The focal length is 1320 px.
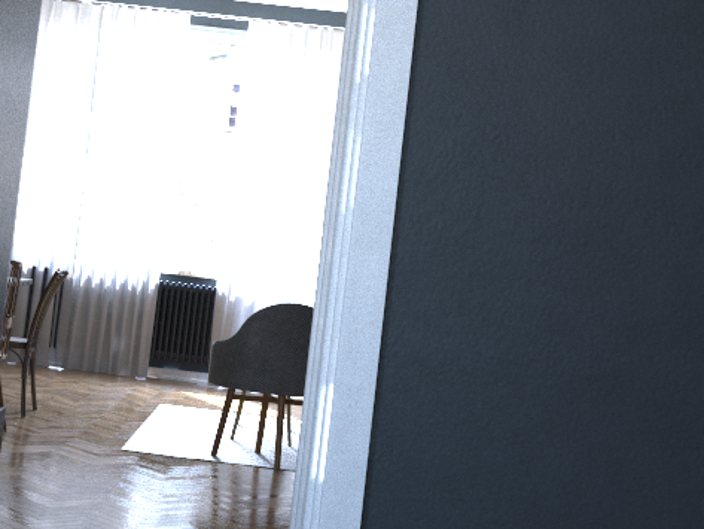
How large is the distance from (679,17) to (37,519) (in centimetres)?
313

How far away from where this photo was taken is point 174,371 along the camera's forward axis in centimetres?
1003

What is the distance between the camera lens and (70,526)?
4.65 meters

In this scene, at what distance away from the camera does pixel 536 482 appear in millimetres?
2451

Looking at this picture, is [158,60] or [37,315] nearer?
[37,315]

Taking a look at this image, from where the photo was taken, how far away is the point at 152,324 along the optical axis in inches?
389

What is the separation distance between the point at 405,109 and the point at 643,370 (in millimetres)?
641

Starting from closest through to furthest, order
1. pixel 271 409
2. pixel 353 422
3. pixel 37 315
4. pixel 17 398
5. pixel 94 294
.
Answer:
pixel 353 422, pixel 37 315, pixel 17 398, pixel 271 409, pixel 94 294

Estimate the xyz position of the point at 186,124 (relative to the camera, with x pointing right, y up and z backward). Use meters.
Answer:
(-1.30, 1.10, -10.26)

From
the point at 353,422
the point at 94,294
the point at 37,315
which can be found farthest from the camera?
the point at 94,294

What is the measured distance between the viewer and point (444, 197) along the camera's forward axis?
2.44 m

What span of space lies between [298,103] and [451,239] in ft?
24.8

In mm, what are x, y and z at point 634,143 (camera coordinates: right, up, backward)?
(516, 222, -2455)

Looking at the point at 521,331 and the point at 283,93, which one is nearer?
the point at 521,331

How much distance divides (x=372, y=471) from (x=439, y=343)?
263 mm

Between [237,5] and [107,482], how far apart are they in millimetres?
5351

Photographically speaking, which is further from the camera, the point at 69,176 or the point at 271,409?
the point at 69,176

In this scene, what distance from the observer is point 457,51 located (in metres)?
2.44

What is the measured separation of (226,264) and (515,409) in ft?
24.8

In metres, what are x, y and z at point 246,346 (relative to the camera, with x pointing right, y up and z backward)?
(-0.52, -0.40, -6.48)

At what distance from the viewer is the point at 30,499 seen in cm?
500

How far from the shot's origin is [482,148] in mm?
2442

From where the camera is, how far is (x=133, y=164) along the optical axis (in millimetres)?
9835
